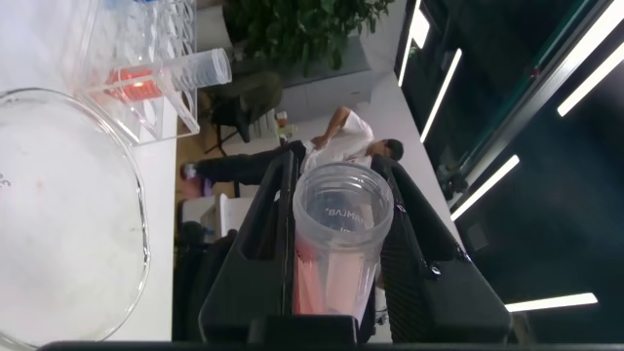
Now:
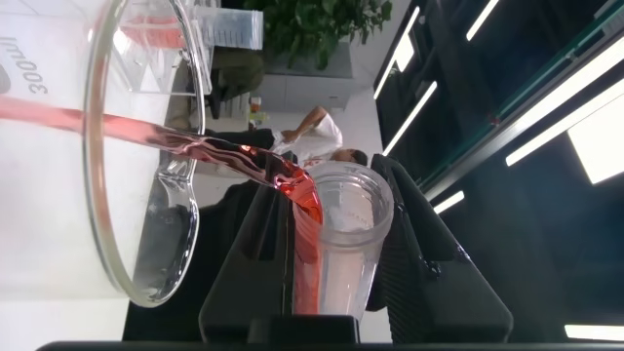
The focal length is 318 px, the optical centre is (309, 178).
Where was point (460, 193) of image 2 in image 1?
[514, 157]
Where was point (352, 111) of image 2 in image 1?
[378, 101]
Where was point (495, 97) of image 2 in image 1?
[529, 46]
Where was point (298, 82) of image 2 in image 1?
[318, 87]
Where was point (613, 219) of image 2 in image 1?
out of view
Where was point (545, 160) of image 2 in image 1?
[606, 99]
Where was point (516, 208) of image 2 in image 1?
[582, 159]
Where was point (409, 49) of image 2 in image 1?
[424, 23]
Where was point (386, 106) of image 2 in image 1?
[413, 88]
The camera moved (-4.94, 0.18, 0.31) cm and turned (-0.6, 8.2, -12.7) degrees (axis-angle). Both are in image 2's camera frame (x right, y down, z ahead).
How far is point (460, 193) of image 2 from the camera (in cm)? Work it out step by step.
Same point in image 1: (514, 157)
Lens distortion: small
Without the rotation = (514, 157) rotated by (0.6, -8.2, 12.7) degrees = (455, 193)
Shift in x = 455 - 460 = -5 px, too small to triangulate
Estimated depth ≈ 450.3 cm
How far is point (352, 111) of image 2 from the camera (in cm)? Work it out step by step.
Same point in image 1: (378, 101)
Lens distortion: small
Without the rotation = (378, 101) rotated by (0.6, -8.2, 12.7) degrees = (347, 111)
Shift in x = 347 - 352 = -5 px, too small to triangulate
Estimated depth ≈ 392.3 cm
